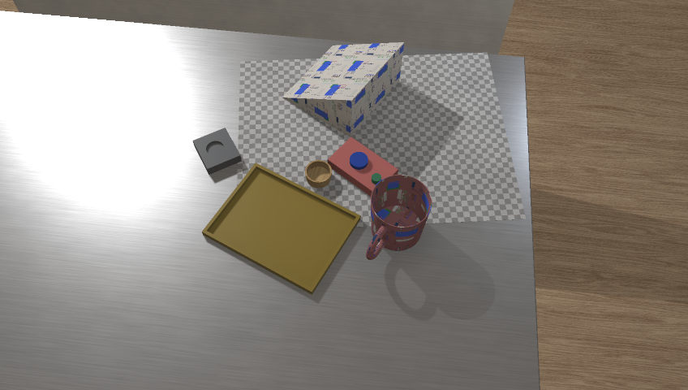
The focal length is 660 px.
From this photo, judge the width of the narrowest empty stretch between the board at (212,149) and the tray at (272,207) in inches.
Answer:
1.0
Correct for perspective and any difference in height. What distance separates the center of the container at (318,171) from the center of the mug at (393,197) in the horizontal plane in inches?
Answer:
5.7
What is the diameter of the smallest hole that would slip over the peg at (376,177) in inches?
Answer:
0.6
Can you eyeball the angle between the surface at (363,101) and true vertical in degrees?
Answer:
0
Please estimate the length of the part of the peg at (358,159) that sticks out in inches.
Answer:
0.3
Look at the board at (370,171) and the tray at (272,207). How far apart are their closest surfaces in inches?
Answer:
1.6
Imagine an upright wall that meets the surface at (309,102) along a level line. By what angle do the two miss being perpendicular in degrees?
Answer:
89
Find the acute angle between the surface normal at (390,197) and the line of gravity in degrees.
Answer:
87
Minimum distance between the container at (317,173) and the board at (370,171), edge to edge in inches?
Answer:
0.2
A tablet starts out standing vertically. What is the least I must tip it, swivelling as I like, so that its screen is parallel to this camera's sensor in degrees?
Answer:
59
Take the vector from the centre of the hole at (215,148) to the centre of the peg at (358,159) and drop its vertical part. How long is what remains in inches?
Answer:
8.7
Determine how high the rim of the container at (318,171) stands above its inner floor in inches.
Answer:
0.5
